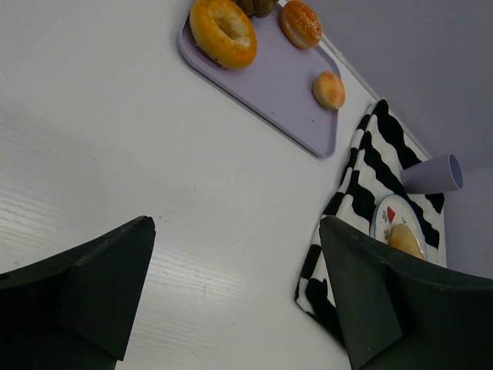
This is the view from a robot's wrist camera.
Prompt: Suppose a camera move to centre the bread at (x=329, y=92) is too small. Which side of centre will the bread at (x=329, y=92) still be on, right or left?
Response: Right

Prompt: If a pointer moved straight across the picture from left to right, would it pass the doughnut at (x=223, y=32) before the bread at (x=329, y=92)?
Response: Yes

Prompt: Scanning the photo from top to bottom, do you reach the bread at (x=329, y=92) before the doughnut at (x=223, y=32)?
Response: No

